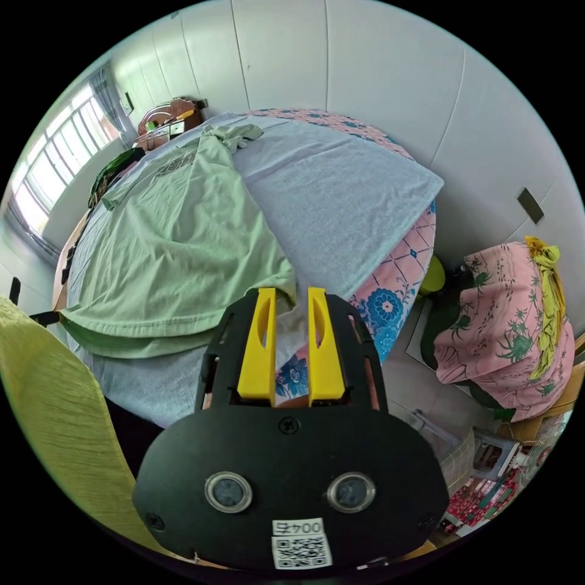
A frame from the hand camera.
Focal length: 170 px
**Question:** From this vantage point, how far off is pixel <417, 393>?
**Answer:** 103.0 cm

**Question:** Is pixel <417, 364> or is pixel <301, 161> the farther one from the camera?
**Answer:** pixel <417, 364>

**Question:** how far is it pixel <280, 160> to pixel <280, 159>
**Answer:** 0.9 cm

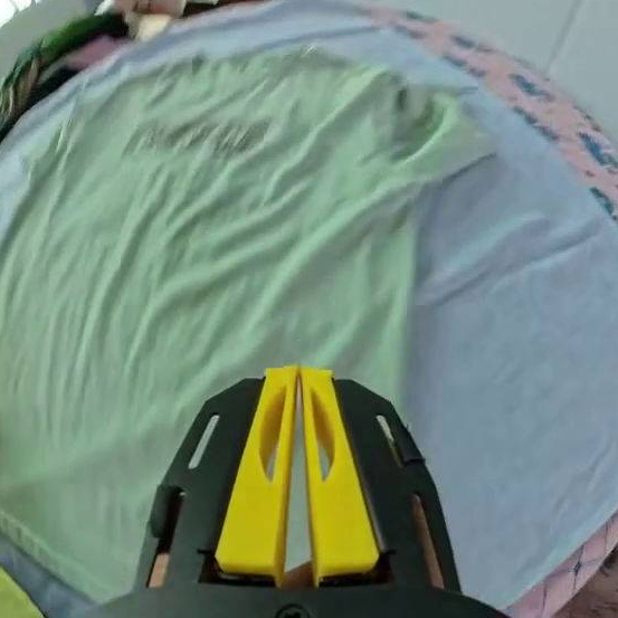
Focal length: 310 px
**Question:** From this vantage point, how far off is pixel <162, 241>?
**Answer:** 34.3 cm

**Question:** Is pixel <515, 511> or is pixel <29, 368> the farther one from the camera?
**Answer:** pixel <29, 368>

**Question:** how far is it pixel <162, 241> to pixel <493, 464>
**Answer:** 42.8 cm

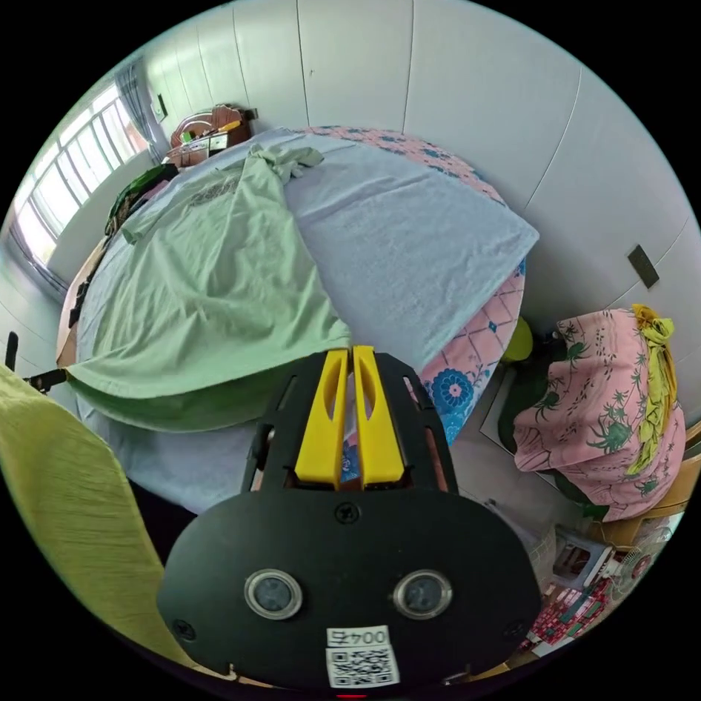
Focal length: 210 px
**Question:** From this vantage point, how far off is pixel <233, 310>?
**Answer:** 26.4 cm

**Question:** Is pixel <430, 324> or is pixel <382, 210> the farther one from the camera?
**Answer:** pixel <382, 210>

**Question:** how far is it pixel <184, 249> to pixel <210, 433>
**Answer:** 39.3 cm

